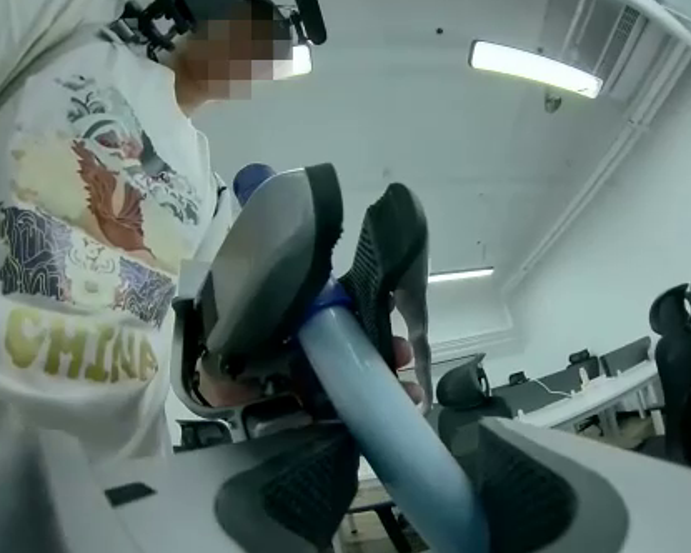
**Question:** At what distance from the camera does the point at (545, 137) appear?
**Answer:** About 7.7 feet.

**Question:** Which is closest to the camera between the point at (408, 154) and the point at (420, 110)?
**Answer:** The point at (420, 110).

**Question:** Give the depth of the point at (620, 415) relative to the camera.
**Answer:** About 6.0 feet.

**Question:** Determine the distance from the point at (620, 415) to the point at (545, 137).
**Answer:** About 13.5 feet.

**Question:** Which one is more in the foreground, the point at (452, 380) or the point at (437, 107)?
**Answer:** The point at (452, 380).

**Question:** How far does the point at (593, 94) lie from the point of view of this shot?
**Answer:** About 4.0 feet.

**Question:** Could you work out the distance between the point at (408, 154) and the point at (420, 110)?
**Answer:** About 1.8 feet.

